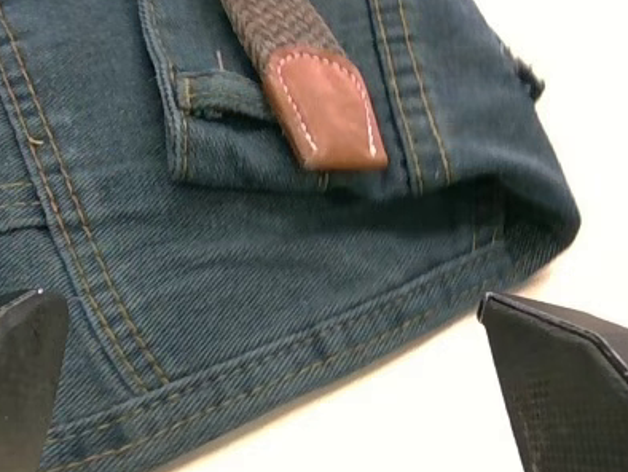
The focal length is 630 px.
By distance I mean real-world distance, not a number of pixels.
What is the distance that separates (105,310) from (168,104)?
0.050 m

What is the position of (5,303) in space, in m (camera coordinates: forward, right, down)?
(0.079, -0.041, 0.009)

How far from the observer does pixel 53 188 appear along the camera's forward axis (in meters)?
0.140

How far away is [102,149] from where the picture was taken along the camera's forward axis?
14.9cm

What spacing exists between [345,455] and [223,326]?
4.3cm

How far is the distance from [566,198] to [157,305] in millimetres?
116

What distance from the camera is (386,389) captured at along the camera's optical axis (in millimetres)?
160

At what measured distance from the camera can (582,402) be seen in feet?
0.254

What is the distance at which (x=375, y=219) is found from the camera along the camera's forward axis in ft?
0.549

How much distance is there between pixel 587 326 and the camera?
0.083m

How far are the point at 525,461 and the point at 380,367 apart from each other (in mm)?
70

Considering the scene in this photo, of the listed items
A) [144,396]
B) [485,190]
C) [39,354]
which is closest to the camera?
[39,354]

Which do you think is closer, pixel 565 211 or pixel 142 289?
pixel 142 289

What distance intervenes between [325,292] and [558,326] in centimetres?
7.6

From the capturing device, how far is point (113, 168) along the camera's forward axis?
0.484 ft

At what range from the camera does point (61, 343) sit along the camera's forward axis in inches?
3.72

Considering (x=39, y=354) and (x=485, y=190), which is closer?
(x=39, y=354)

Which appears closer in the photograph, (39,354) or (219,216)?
(39,354)

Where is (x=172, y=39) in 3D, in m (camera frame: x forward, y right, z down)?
(0.159, -0.036, -0.050)

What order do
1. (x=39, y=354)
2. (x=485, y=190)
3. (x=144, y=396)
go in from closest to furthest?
(x=39, y=354) → (x=144, y=396) → (x=485, y=190)

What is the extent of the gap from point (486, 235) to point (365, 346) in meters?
0.051

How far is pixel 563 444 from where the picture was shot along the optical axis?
0.081 meters

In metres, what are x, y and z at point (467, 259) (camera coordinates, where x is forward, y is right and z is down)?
(0.175, 0.041, 0.006)
